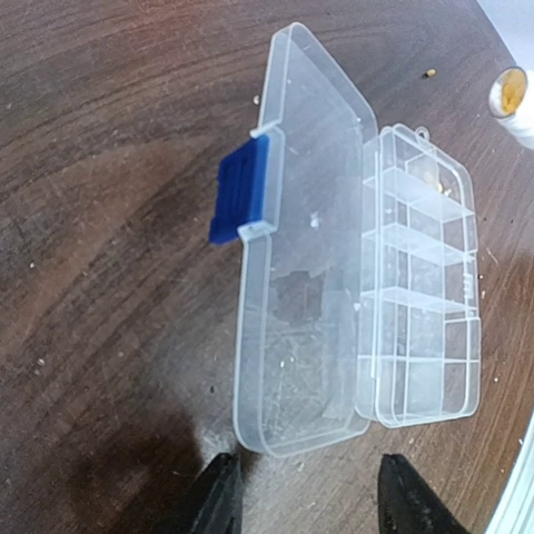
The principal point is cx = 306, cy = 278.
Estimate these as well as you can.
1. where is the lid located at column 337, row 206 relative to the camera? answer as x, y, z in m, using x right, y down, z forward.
(0.011, -0.025, 0.128)
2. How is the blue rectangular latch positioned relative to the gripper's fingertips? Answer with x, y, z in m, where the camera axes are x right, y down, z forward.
(-0.017, -0.079, -0.002)
